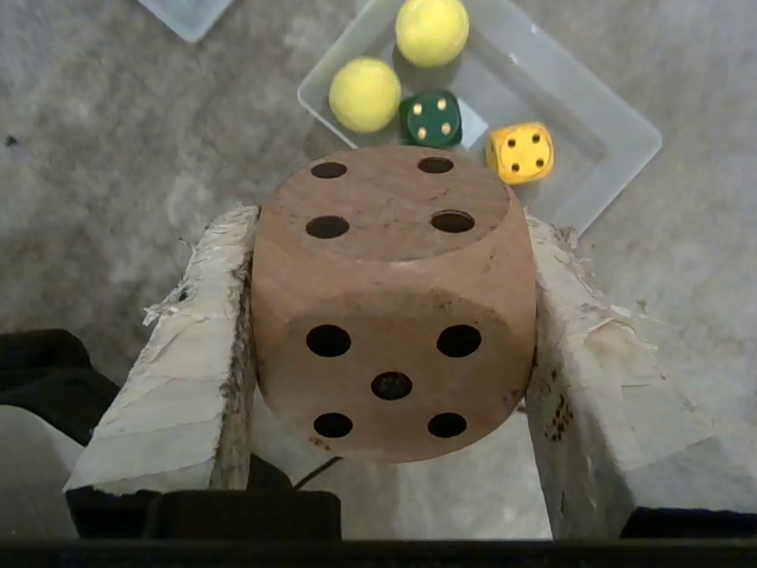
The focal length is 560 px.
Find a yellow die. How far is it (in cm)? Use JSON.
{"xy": [520, 143], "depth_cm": 48.2}
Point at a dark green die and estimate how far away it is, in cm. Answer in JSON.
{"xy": [427, 109], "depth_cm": 48.4}
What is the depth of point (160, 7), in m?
0.529
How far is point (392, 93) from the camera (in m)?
0.486
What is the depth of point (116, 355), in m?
0.582
